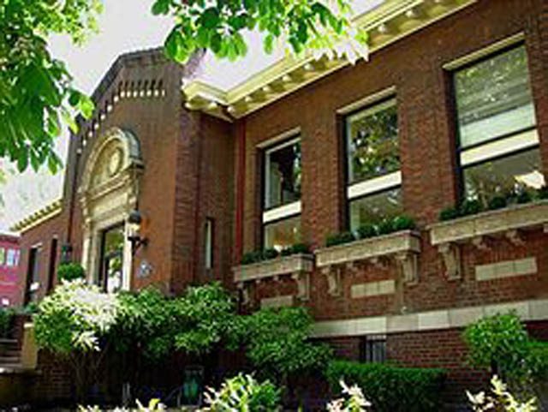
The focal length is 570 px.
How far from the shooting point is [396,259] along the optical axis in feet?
34.1

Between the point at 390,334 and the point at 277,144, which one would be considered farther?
the point at 277,144

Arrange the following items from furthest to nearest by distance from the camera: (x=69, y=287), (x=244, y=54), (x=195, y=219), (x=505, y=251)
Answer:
1. (x=195, y=219)
2. (x=69, y=287)
3. (x=505, y=251)
4. (x=244, y=54)

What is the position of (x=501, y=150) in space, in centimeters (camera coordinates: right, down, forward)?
(392, -96, 985)

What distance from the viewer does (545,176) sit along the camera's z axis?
895 centimetres

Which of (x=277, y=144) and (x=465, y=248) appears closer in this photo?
(x=465, y=248)

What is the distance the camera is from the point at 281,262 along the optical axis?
12445 mm

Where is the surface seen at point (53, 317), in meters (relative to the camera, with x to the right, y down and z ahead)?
(-4.01, 2.03, 10.41)

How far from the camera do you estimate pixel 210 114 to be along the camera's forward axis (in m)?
14.9

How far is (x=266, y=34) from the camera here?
443cm

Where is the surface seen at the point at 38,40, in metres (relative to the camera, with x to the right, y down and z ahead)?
(-1.47, -1.03, 3.57)

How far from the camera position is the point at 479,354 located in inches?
317

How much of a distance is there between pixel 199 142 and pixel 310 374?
6442 mm

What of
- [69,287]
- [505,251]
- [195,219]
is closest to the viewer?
[505,251]

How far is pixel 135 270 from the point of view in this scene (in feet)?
47.4

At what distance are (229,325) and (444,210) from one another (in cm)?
505

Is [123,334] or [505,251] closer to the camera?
[505,251]

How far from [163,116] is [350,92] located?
5192mm

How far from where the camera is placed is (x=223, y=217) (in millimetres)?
14547

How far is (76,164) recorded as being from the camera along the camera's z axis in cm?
1889

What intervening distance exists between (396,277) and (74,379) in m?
6.85

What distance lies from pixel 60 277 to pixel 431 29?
1194 cm

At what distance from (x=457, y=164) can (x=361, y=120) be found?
2896 mm
